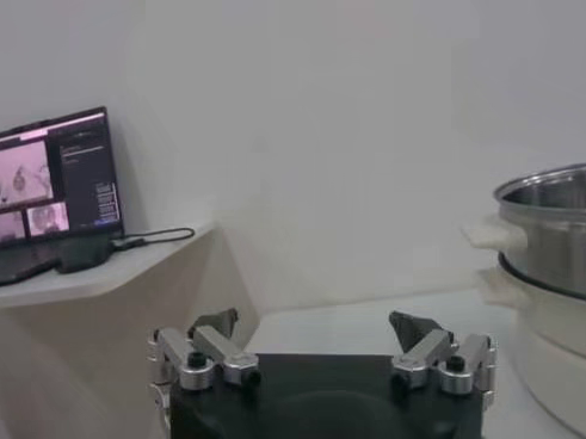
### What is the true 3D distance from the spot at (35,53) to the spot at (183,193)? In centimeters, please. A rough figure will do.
43 centimeters.

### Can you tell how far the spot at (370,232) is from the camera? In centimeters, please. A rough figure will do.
72 centimeters.

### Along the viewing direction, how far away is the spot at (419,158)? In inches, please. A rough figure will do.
27 inches.

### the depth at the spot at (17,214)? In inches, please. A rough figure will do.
33 inches.

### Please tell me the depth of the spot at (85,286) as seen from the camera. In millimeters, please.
451 millimeters.

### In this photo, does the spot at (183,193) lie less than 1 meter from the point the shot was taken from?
Yes.

